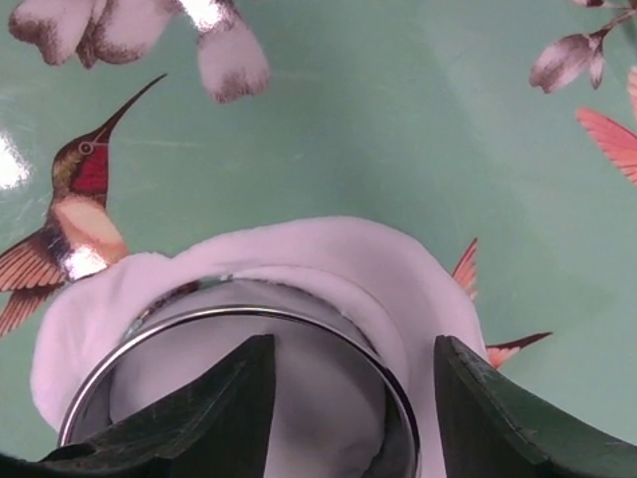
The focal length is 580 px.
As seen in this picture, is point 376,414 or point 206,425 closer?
point 206,425

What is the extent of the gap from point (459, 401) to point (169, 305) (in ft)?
0.27

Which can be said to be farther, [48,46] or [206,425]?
[48,46]

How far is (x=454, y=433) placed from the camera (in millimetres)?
110

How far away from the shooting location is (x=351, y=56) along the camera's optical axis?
5.96 inches

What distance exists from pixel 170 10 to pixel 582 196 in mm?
123

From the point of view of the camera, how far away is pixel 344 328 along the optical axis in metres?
0.16

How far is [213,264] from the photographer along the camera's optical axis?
156mm

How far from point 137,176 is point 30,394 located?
6.7 cm

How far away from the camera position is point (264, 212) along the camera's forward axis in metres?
0.16

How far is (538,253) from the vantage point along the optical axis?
0.546 feet

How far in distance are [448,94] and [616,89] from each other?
4.9 cm

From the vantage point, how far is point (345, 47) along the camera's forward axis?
0.15 meters

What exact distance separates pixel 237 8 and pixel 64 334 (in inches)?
3.75

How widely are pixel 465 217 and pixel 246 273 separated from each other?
63 mm

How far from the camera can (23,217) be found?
0.501ft

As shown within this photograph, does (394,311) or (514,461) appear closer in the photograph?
(514,461)

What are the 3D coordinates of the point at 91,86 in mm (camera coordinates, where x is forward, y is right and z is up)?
(148, -56, 37)

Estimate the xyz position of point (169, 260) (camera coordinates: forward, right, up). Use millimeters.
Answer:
(157, -39, -6)

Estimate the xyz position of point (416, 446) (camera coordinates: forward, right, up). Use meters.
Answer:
(0.158, 0.027, -0.058)

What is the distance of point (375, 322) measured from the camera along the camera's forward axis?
0.16 metres
